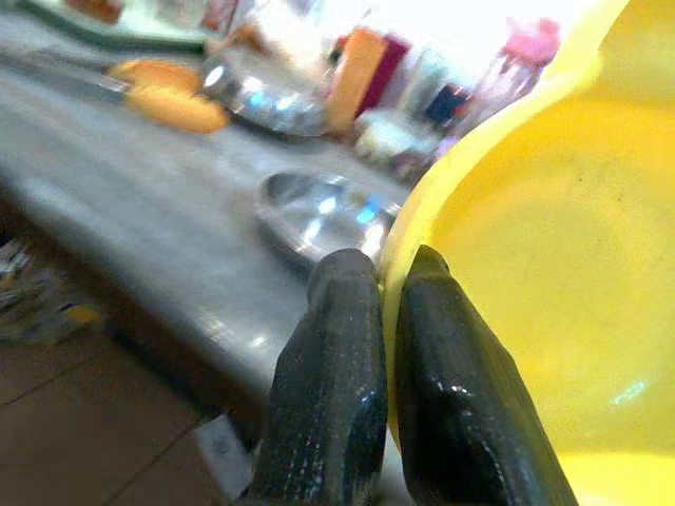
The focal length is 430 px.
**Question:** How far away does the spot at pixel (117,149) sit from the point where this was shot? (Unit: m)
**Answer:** Somewhere near 0.315 metres.

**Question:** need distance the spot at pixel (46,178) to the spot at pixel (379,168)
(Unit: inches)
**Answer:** roughly 15.9 inches

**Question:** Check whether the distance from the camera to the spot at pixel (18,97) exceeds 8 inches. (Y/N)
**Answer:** Y

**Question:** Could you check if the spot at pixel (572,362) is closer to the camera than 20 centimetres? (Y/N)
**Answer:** Y

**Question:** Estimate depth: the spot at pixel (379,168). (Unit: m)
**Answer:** About 0.578 metres from the camera.

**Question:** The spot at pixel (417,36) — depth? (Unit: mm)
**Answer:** About 808 millimetres from the camera.

